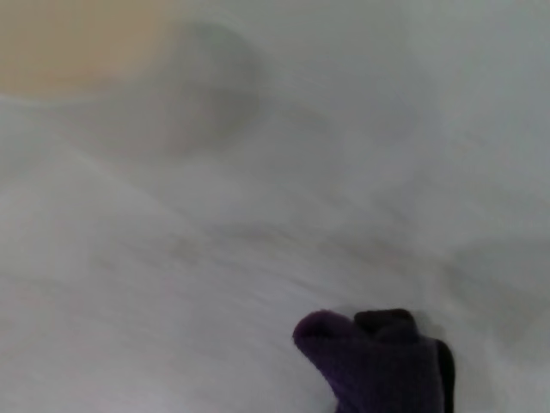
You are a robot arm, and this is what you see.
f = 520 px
Locate the tabletop with one point. (257, 283)
